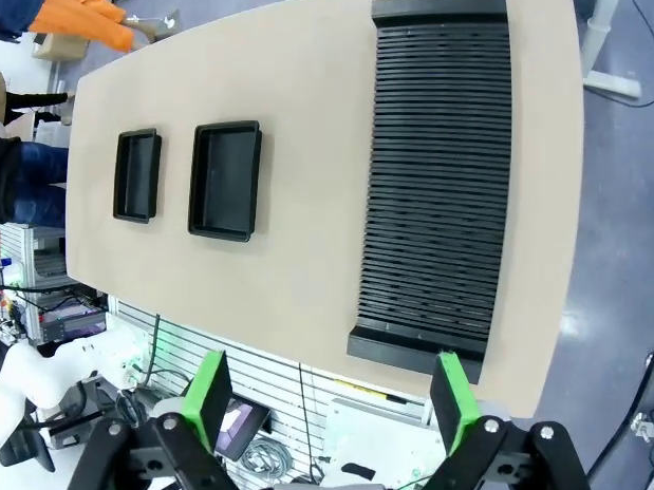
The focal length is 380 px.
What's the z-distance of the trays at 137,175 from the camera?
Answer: Roughly 74.2 centimetres
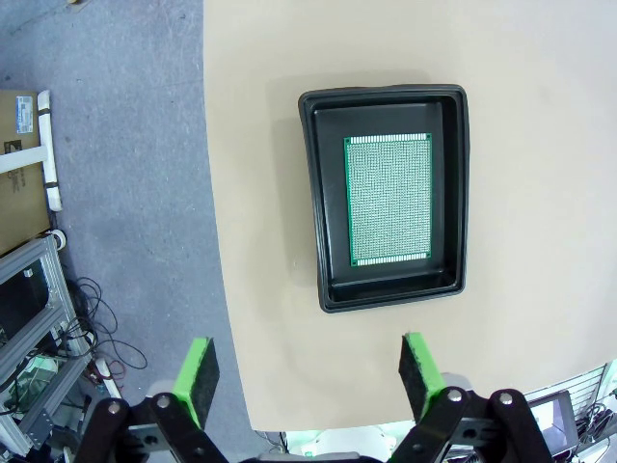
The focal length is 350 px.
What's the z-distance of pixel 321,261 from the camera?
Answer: Roughly 29.0 centimetres
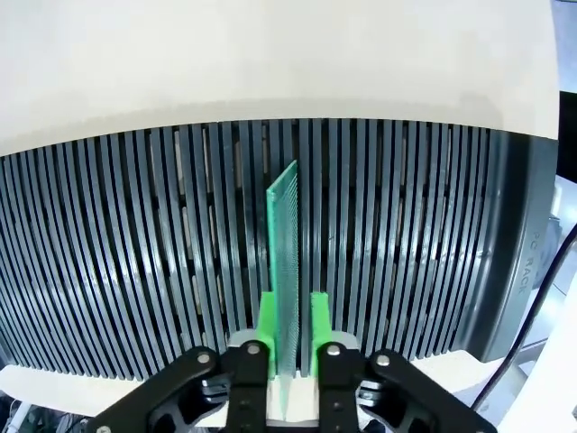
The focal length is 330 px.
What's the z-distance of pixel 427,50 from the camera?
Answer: Roughly 17.8 centimetres
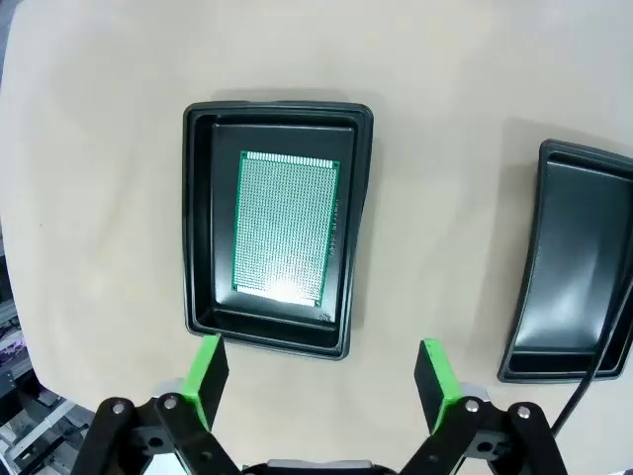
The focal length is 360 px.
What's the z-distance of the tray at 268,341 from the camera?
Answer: Roughly 28.0 centimetres
